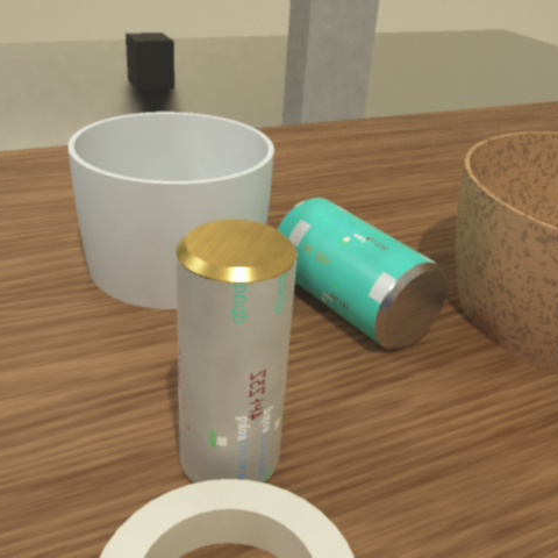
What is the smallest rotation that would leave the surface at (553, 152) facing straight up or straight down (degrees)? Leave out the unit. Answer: 87
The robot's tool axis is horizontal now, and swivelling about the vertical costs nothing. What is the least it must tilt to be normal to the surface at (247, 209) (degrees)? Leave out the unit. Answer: 2
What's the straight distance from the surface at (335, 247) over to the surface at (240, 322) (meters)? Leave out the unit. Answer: 0.187
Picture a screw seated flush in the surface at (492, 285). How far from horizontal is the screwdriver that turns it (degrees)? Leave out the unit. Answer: 9
